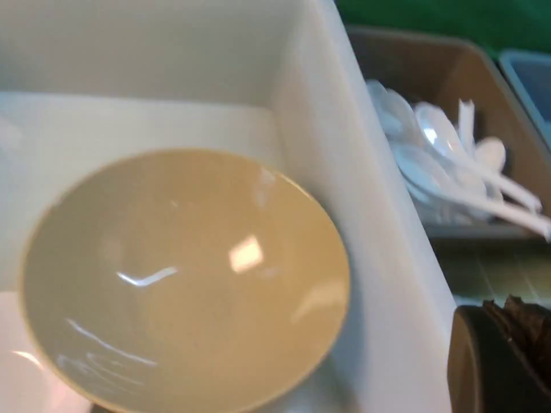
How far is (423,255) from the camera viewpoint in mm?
324

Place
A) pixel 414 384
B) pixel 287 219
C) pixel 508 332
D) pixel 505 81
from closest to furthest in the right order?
pixel 508 332
pixel 414 384
pixel 287 219
pixel 505 81

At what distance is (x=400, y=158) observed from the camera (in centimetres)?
50.0

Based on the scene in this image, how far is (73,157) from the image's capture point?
1.727 feet

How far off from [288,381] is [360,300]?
0.310 feet

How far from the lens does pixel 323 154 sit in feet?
1.531

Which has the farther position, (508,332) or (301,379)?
(301,379)

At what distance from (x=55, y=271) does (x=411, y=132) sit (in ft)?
1.172

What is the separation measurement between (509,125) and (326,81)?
0.789 ft

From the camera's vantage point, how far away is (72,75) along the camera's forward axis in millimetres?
571

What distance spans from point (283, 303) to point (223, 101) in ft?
0.989

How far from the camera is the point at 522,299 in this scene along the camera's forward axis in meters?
0.504

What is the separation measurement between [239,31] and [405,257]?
33.6 centimetres

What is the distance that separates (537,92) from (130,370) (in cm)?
63.7

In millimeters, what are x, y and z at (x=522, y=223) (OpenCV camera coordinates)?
(234, 17, 481)

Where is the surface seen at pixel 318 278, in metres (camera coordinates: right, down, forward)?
(0.033, 0.055, 0.389)

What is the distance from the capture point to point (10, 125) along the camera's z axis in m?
0.541

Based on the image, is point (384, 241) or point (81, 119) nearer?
point (384, 241)

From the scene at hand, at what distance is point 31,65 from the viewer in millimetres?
558

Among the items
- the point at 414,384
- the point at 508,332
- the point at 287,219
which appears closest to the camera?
the point at 508,332

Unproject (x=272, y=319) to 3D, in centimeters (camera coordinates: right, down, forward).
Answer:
(-0.2, 8.7, 39.7)

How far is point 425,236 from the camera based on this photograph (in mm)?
340

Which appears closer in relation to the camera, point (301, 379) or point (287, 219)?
point (301, 379)
